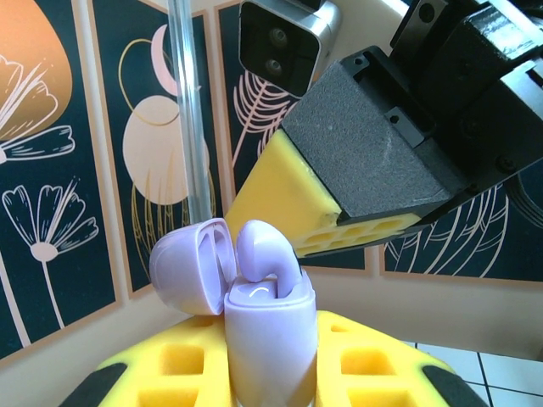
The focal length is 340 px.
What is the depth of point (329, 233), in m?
0.103
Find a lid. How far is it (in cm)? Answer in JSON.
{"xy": [193, 269], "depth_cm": 7.5}
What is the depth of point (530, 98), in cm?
9.0
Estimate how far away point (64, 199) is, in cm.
56.5
